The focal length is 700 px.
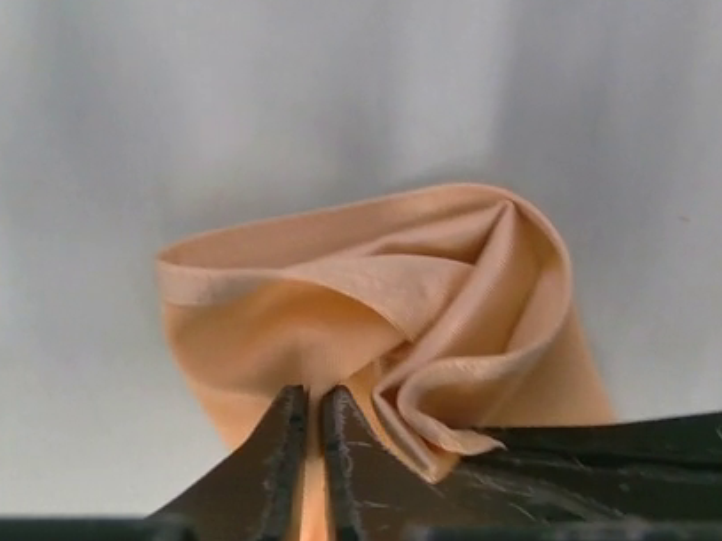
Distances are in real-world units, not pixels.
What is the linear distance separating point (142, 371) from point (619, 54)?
5.27 inches

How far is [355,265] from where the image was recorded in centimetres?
14.4

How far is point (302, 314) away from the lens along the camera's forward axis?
140 mm

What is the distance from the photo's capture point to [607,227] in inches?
7.01

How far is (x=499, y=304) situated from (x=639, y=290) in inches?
2.06

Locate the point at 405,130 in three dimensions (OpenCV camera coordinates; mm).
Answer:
(9, -31, 158)

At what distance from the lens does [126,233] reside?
148 mm

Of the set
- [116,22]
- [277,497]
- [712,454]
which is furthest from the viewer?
[116,22]

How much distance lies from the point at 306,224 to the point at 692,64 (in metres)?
0.102

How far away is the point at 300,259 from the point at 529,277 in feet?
0.174

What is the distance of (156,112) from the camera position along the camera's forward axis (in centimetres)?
14.4

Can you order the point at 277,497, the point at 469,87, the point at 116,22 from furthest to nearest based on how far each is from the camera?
the point at 469,87 → the point at 116,22 → the point at 277,497

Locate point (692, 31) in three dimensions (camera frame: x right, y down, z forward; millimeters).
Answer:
(78, -56, 171)

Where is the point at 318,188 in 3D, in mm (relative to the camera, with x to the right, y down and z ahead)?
(-10, -18, 156)

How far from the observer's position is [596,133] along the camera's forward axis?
17.1 cm

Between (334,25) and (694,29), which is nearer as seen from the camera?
(334,25)

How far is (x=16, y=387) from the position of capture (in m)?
0.149

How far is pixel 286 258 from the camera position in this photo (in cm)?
15.0

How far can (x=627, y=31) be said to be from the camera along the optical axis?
0.546ft

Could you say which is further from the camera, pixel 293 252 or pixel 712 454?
pixel 293 252

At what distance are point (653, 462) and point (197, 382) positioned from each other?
8.9 cm

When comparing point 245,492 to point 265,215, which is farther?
point 265,215

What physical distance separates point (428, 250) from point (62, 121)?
0.082 meters
